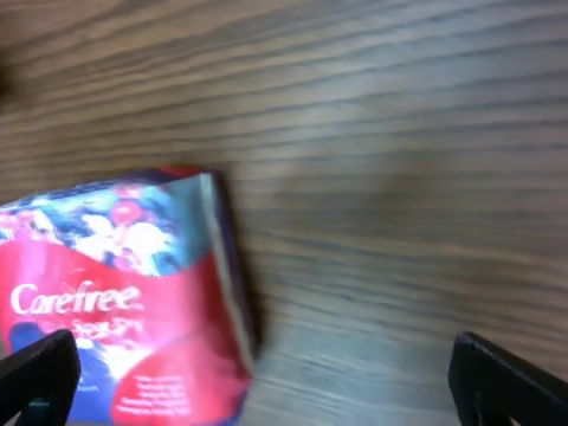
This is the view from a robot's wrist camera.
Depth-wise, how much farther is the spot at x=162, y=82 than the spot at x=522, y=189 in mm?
The gap is 31 mm.

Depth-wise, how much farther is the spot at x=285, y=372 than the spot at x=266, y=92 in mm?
The gap is 31 mm.

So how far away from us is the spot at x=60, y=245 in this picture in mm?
Its depth is about 167 mm.

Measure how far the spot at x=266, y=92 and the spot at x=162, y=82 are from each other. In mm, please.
58 mm or so.

